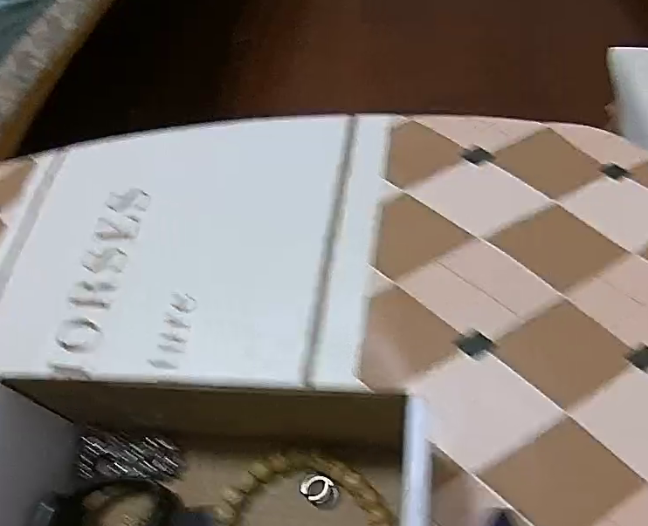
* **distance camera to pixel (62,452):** 229 millimeters.
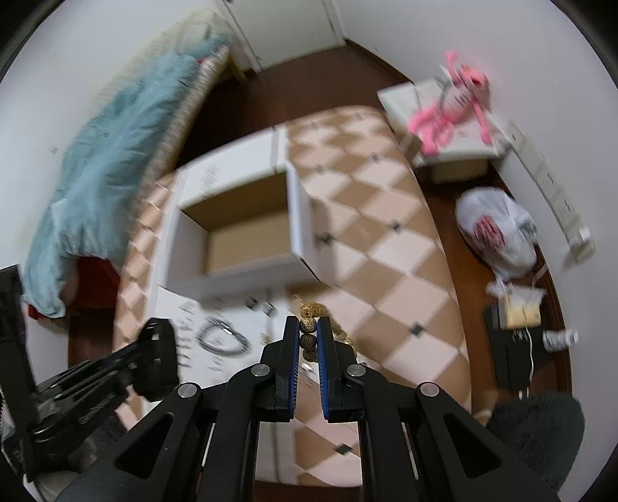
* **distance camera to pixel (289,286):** 279 millimeters.
